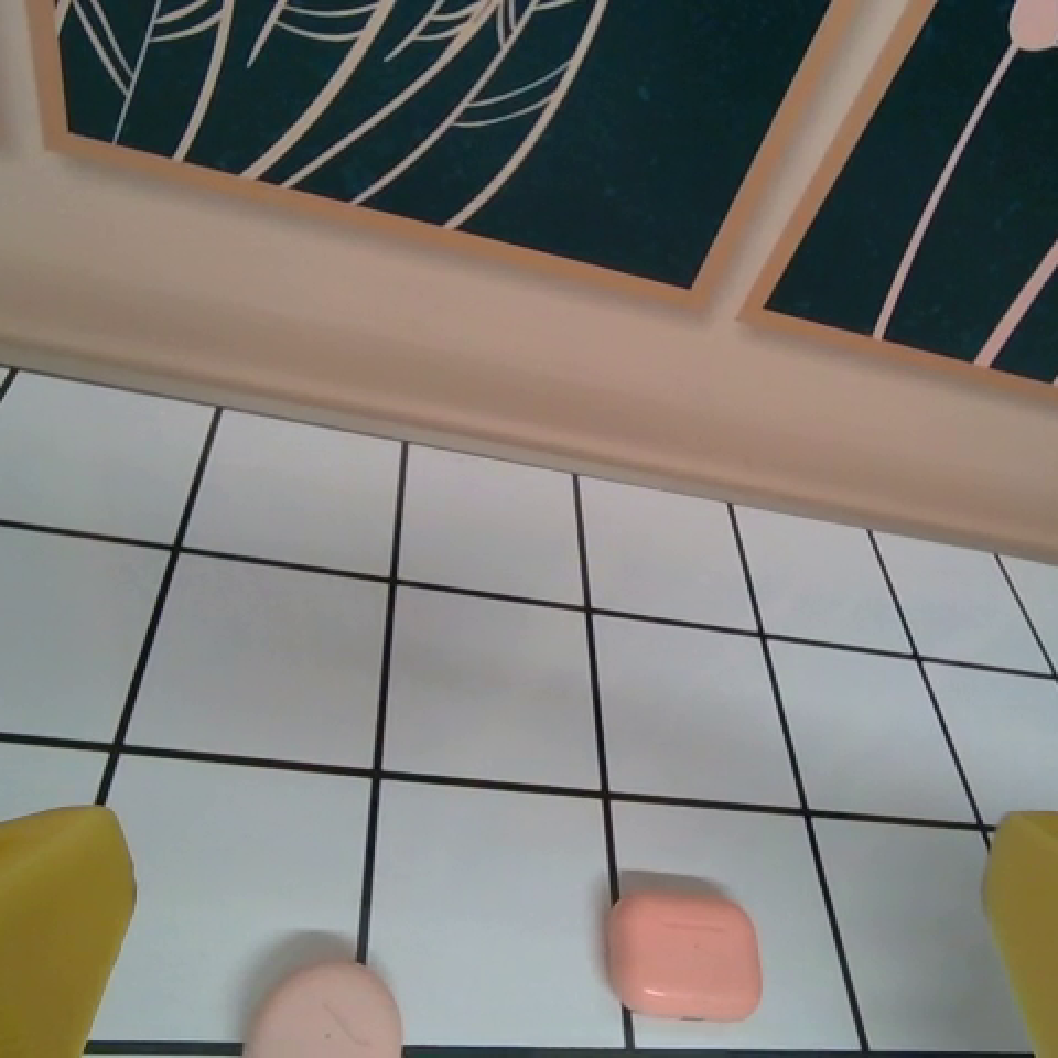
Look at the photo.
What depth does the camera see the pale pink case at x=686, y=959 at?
324 millimetres
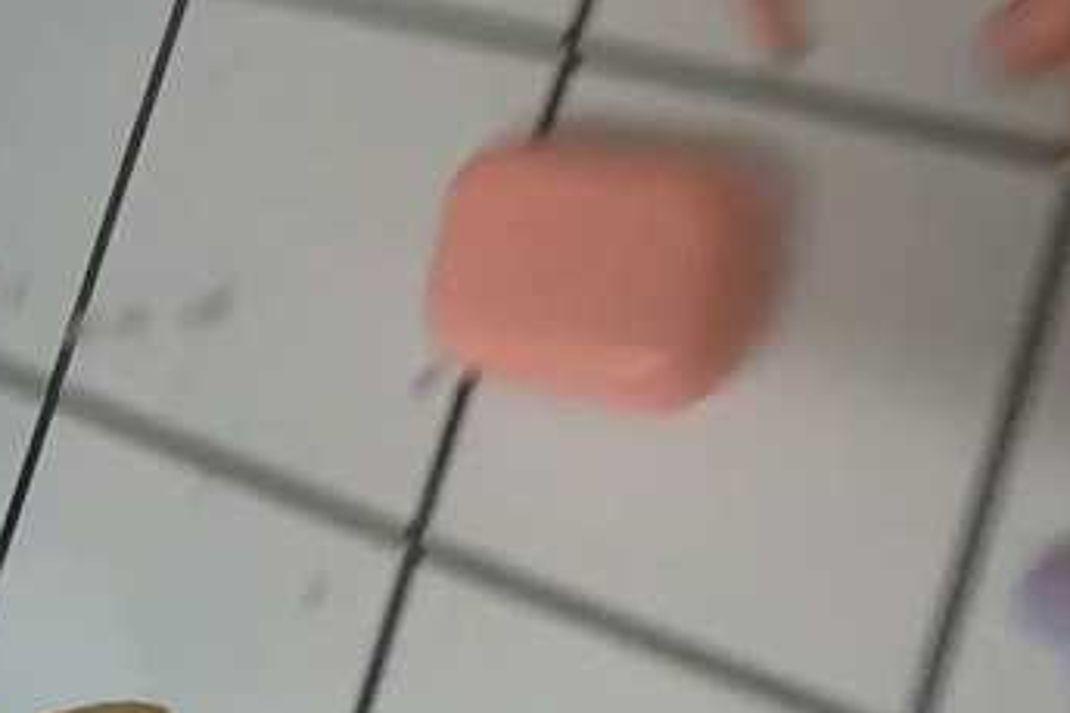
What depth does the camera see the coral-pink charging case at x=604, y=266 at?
210 millimetres
